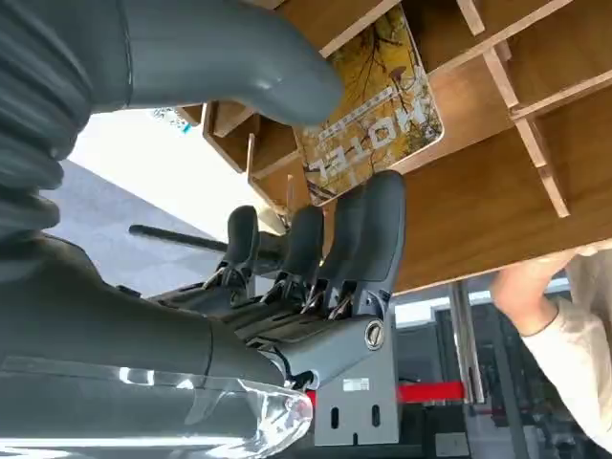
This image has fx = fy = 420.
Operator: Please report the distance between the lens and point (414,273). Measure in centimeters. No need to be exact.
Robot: It's roughly 19 centimeters from the lens.
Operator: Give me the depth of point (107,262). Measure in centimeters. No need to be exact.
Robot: I'd estimate 250 centimeters.
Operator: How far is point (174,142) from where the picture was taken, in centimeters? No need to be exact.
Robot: About 31 centimeters.
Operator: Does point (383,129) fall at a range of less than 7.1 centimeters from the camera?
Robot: nope
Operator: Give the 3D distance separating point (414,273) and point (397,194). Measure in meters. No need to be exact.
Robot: Best guess: 0.06 meters.
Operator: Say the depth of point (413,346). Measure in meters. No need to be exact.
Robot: Depth: 3.39 meters.
